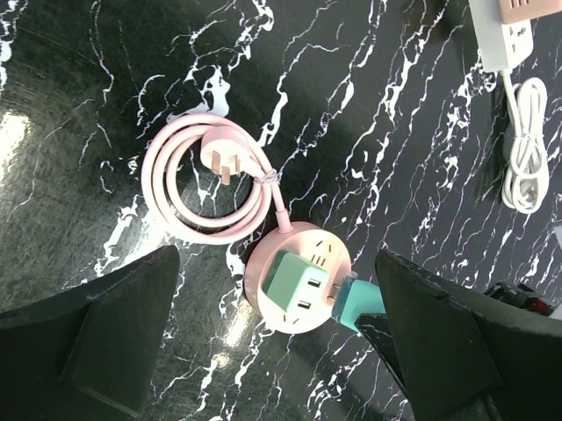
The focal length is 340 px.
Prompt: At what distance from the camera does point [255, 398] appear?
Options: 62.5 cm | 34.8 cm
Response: 34.8 cm

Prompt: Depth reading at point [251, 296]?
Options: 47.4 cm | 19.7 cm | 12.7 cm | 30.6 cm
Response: 30.6 cm

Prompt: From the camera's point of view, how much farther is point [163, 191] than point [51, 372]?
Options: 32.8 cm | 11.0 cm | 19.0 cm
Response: 19.0 cm

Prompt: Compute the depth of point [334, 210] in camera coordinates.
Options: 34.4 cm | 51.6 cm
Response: 34.4 cm

